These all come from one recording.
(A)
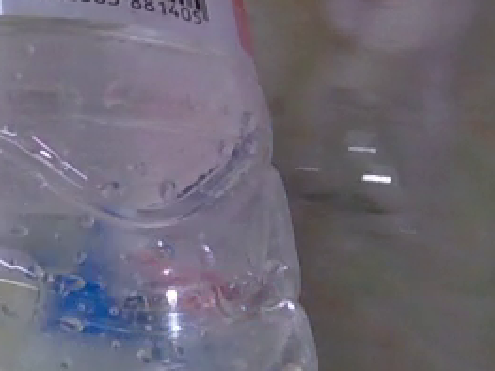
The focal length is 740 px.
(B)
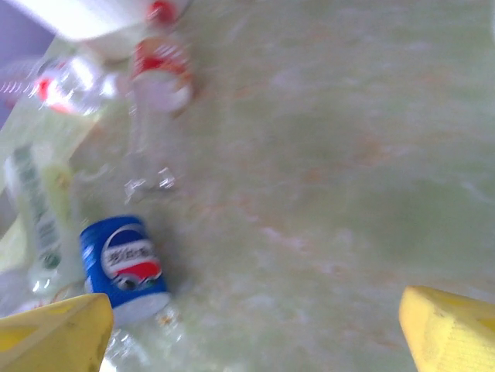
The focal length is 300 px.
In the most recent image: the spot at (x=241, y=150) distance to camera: 11 in
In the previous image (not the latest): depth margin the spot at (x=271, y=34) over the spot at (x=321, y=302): 2 in
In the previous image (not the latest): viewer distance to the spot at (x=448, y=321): 12 in
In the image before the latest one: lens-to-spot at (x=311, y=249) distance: 12 in
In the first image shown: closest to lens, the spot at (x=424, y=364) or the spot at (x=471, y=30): The spot at (x=424, y=364)
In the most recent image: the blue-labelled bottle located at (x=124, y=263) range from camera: 9 in
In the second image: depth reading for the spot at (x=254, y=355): 9 in
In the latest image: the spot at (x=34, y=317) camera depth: 3 in
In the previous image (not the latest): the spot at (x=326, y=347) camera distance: 11 in
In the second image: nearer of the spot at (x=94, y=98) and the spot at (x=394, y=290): The spot at (x=394, y=290)
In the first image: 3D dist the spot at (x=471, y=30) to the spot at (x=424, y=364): 7 in
